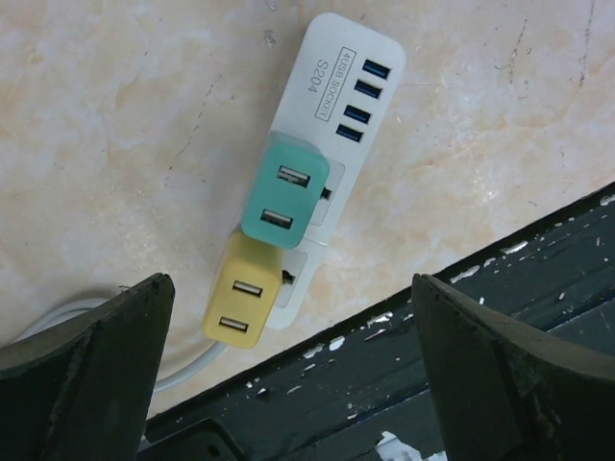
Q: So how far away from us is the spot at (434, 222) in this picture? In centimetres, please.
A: around 24.9 cm
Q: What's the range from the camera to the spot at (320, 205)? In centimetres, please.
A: around 20.8 cm
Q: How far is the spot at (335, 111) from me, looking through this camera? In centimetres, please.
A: around 19.6 cm
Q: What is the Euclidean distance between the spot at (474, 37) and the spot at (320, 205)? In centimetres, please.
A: around 12.1 cm
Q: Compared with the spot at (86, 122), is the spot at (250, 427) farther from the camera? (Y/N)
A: Y
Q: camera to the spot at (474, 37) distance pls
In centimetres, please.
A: around 22.0 cm
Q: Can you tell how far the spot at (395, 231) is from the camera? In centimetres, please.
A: around 24.9 cm
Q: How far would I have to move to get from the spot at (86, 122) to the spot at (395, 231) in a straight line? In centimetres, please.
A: around 18.3 cm
